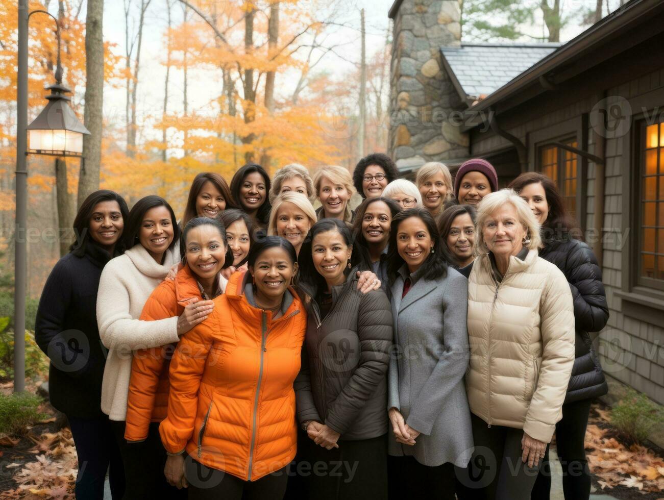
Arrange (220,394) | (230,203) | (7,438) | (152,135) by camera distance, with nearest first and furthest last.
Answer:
(220,394)
(230,203)
(7,438)
(152,135)

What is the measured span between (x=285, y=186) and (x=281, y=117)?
27.4 ft

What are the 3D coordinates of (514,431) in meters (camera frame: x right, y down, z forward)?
(0.87, 0.86, 2.51)

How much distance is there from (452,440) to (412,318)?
60 centimetres

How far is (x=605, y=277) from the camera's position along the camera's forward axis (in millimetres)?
5840

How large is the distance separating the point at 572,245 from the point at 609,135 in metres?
3.34

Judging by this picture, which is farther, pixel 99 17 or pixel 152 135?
pixel 152 135

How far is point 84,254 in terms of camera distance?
2900 millimetres

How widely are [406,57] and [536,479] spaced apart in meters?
8.43

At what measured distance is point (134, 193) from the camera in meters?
16.5

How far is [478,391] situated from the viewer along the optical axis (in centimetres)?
254

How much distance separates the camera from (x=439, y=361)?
254cm

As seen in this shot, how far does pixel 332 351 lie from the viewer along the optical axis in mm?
2559

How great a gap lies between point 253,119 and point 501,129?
6.19 metres

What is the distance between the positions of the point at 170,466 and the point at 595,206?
207 inches

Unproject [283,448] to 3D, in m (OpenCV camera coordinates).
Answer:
(-0.23, 0.93, 2.47)

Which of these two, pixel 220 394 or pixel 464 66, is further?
pixel 464 66

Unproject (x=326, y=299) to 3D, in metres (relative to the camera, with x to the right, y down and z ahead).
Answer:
(-0.03, 0.26, 2.76)

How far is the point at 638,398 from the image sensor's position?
4.85m

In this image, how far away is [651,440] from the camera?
14.9 feet

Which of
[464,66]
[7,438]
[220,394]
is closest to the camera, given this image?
[220,394]

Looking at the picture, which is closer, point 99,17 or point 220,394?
point 220,394

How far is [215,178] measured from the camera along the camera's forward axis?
11.9ft
